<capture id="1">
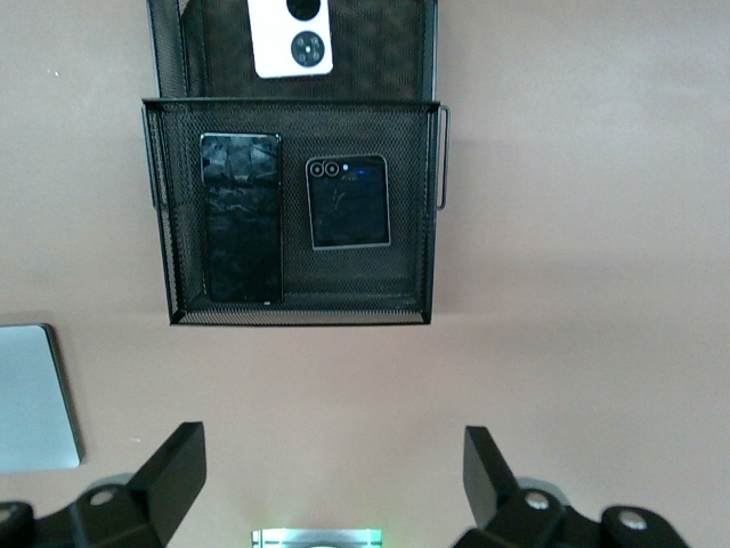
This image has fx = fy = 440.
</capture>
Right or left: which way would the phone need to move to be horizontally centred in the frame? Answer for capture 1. right
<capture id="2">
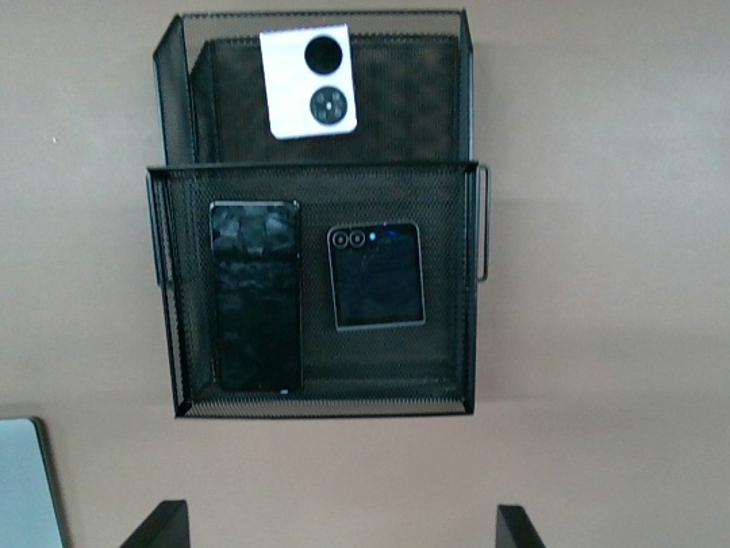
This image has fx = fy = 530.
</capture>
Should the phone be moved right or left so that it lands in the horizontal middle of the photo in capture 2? right
